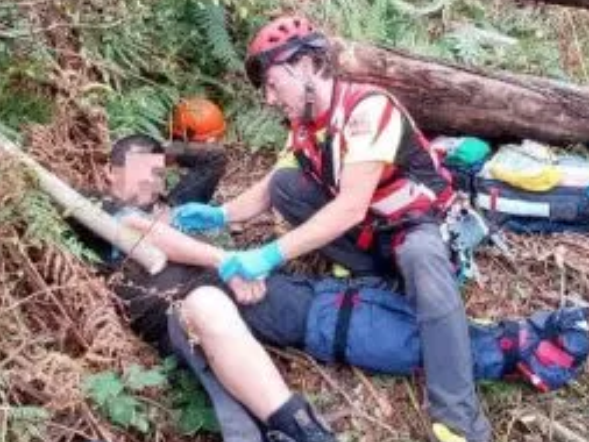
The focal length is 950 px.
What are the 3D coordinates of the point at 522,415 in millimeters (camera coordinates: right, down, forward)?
(865, 736, 3573)

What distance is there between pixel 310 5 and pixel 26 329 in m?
3.26

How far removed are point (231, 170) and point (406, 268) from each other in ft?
4.79

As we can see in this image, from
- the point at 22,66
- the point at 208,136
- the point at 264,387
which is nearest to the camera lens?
the point at 264,387

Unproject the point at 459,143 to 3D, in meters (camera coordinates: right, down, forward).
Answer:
(0.81, -0.38, 4.58)

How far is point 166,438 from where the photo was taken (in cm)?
336

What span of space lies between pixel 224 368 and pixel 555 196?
1.89 m

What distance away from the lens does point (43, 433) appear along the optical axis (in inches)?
113

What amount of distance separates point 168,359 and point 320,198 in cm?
93

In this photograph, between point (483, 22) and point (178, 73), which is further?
point (483, 22)

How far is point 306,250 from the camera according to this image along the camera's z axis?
137 inches

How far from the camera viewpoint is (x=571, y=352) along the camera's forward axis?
3538 millimetres

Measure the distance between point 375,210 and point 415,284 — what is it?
34 cm

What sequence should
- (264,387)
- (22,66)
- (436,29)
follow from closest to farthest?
(264,387) → (22,66) → (436,29)

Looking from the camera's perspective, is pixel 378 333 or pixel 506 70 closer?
pixel 378 333

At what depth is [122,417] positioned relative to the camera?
314 centimetres

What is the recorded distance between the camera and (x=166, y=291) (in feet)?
11.3

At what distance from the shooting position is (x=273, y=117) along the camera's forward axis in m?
4.92

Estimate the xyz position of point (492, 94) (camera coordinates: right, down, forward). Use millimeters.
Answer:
(1004, -643, 4758)

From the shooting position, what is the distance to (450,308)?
3.46 meters

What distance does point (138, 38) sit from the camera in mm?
4780

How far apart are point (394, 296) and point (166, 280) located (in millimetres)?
869

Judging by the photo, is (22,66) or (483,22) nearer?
(22,66)
